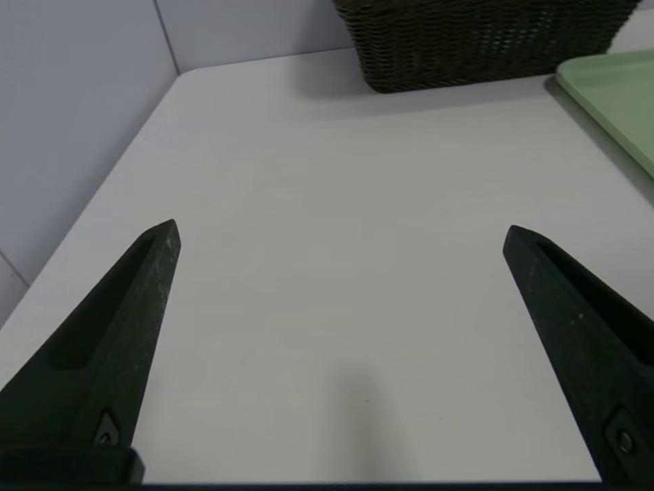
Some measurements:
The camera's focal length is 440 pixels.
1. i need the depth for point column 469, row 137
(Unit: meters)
0.375m.
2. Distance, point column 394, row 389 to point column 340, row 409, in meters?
0.028m.
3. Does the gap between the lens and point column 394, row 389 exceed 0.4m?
Nope.
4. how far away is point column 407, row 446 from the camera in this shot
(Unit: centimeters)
18.8cm.
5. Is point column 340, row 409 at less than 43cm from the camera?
Yep.
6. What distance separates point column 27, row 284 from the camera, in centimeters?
31.3cm.
